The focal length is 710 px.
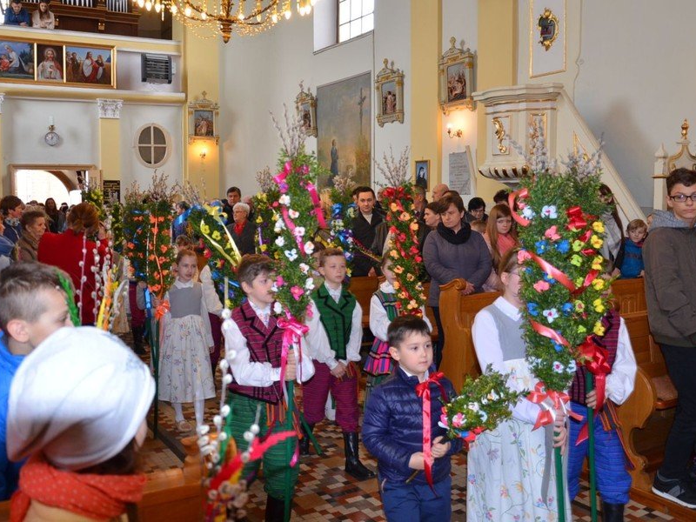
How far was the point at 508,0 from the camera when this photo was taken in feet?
37.5

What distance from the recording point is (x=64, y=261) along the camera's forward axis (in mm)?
6178

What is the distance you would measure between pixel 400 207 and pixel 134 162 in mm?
15380

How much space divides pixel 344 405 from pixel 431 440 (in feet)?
6.39

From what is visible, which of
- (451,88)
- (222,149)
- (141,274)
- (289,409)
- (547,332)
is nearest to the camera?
(547,332)

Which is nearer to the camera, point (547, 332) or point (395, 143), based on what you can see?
point (547, 332)

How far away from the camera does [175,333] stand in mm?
6028

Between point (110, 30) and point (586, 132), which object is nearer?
point (586, 132)

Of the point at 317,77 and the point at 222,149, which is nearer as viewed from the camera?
the point at 317,77

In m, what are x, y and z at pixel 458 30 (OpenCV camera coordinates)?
(1.97, -4.14, 12.73)

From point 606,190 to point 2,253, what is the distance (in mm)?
4059

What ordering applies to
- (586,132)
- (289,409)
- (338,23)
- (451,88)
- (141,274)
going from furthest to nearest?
(338,23) → (451,88) → (586,132) → (141,274) → (289,409)

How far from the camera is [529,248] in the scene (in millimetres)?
3025

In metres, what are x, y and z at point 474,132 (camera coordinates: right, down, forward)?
(2.20, -2.23, 12.32)

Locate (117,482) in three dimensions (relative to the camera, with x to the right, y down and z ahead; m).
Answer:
(-0.49, 0.47, 1.52)

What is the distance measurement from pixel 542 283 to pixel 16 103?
18160 millimetres

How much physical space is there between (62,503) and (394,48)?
13895 mm

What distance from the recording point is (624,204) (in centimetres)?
872

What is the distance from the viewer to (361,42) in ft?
51.0

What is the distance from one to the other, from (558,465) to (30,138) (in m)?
18.2

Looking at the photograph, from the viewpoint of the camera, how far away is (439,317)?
20.5 feet

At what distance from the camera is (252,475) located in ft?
6.81

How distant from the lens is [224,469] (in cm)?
143
